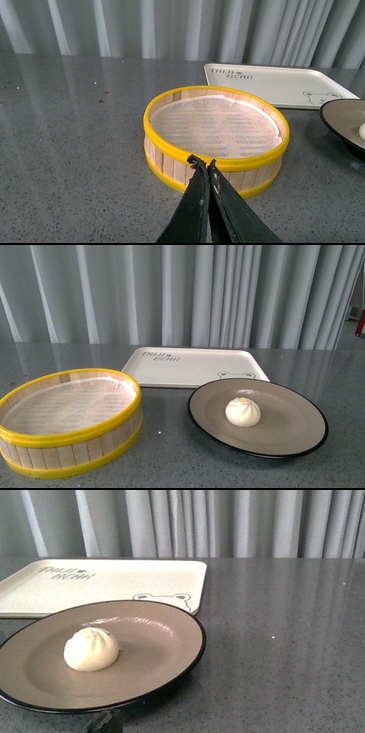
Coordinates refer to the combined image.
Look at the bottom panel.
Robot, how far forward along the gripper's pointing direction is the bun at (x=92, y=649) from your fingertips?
approximately 23.1 cm
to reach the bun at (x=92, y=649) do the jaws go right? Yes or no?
no
